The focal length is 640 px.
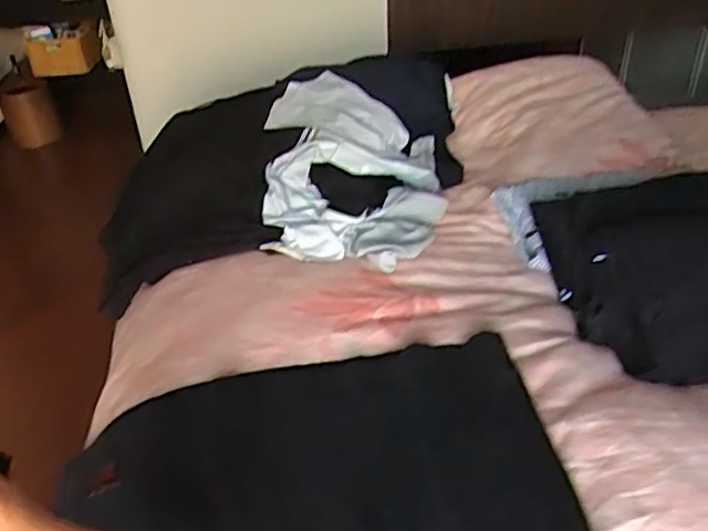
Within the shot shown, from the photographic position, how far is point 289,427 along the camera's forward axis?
608 millimetres

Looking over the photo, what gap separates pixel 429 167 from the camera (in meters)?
1.018

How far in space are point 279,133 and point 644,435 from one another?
67.2 cm

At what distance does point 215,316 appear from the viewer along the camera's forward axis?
74.5 centimetres

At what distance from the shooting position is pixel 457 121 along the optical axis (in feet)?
3.804

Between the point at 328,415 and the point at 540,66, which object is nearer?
the point at 328,415

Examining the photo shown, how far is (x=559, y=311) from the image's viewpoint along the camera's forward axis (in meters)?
0.763

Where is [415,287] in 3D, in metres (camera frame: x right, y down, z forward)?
(0.074, 0.026, 0.774)

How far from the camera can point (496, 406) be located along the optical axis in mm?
604

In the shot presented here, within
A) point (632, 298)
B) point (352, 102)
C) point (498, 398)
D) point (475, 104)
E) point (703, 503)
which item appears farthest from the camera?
point (475, 104)

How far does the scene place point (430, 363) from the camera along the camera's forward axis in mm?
652

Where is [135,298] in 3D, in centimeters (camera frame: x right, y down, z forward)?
(-32.2, 4.8, 91.9)

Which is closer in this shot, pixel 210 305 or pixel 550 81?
pixel 210 305

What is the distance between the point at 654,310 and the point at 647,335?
2.8 cm

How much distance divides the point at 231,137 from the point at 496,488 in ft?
2.373

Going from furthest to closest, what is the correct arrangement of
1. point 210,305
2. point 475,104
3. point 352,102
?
point 475,104 > point 352,102 > point 210,305

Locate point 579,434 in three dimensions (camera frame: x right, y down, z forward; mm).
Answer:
(200, 151, 579)

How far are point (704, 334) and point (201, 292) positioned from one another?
21.92 inches

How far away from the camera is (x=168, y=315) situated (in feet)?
2.553

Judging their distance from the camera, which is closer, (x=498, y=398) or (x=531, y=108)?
(x=498, y=398)

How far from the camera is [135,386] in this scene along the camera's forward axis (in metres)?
0.697

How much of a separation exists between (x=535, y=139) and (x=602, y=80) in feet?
0.809

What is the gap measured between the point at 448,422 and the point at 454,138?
0.680 meters
